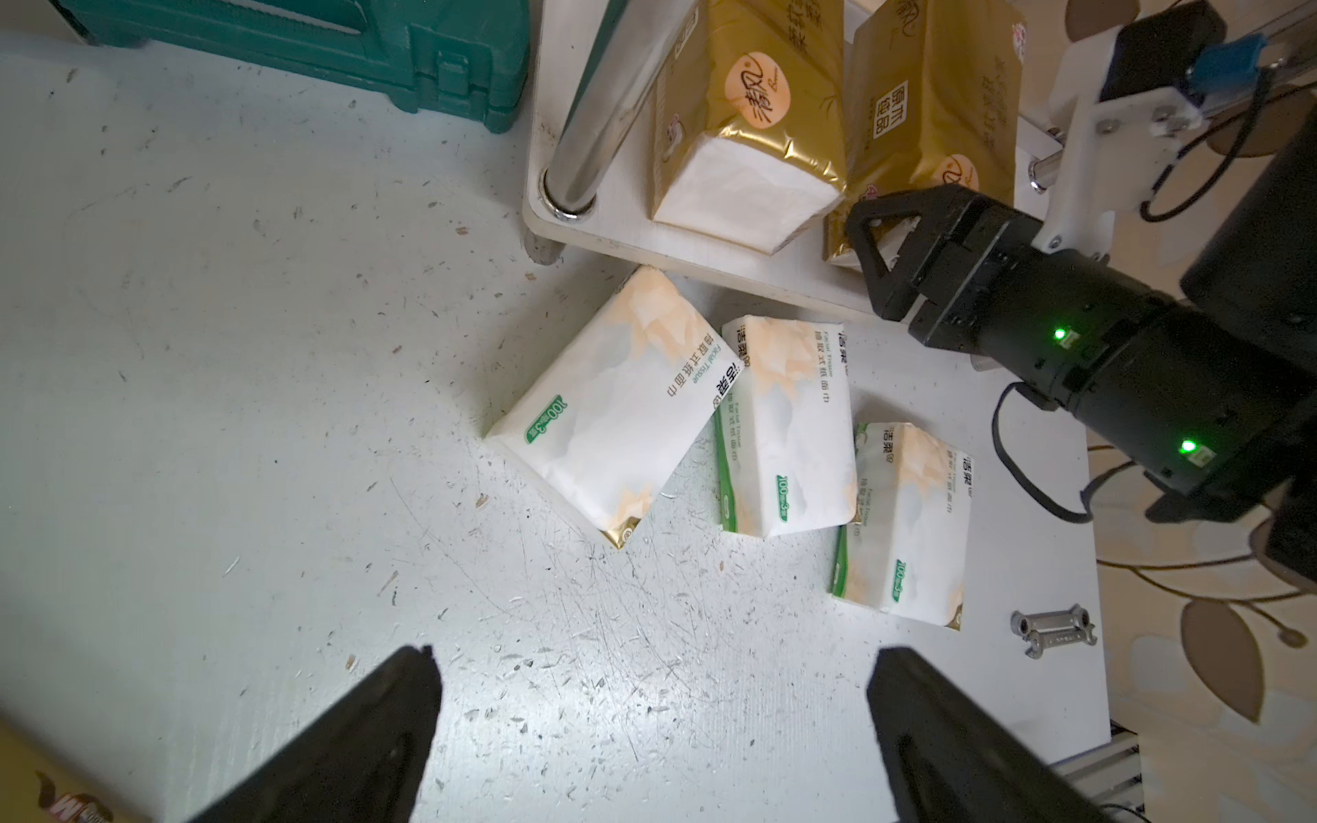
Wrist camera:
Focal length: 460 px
Input: Picture-wise, does getting the white tissue pack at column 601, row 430 to the green tool case at column 436, row 53 require moving it down or up?
Output: Up.
Input: Does the white tissue pack measure under 4.8 centimetres across? Write 1 for yes and 0 for no.
Output: 0
Input: To get the green tool case at column 436, row 53 to the horizontal middle of the wrist-camera image, which way does it need to be moved sideways?
Output: Right.
